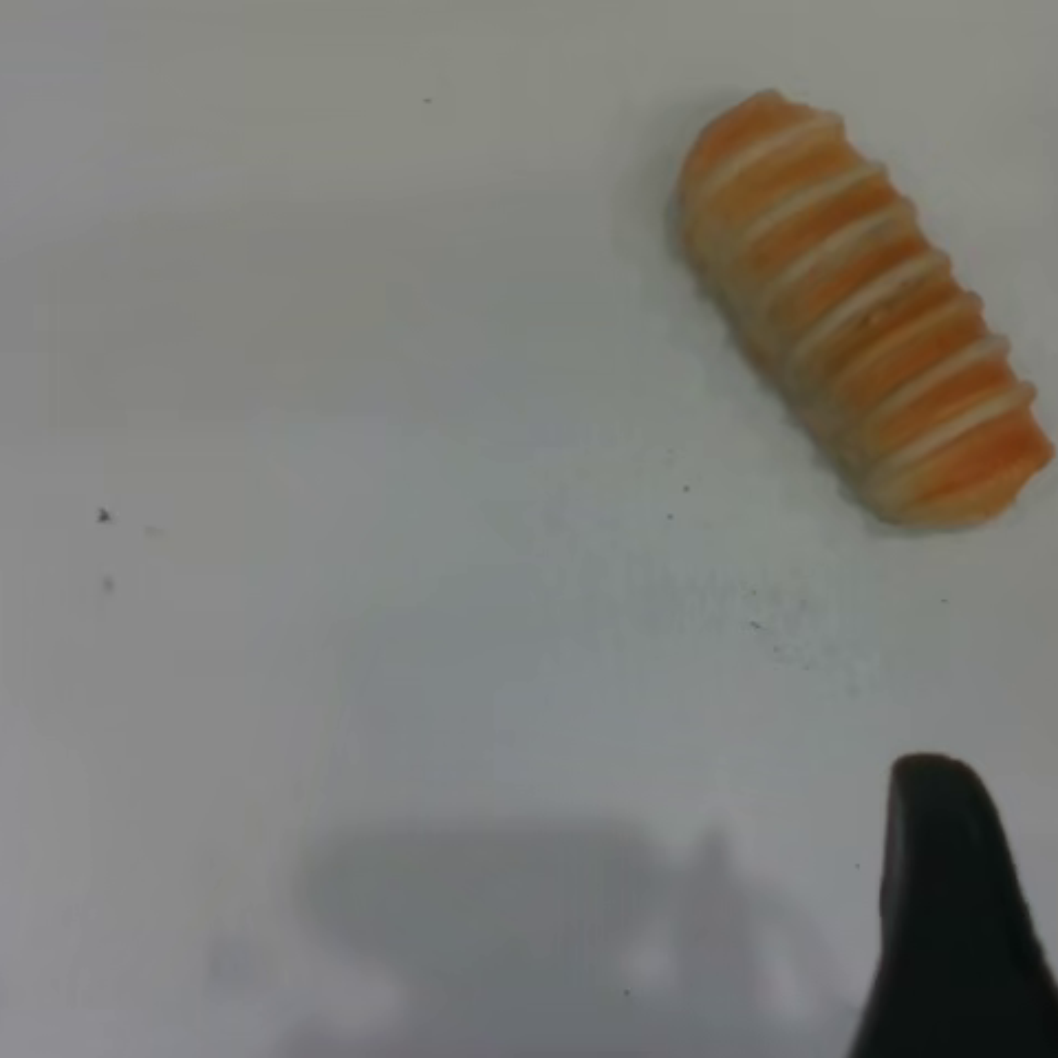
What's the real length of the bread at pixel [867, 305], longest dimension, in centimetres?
Physically, the bread at pixel [867, 305] is about 14 cm in length.
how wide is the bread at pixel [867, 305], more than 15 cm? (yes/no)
No
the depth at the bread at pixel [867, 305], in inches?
The depth of the bread at pixel [867, 305] is 15 in.
